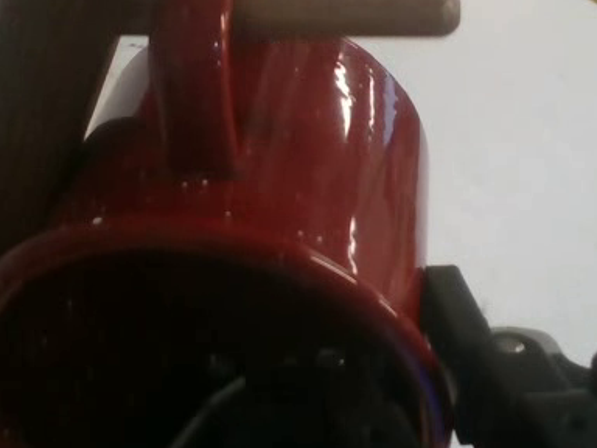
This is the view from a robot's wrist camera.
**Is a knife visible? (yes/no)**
No

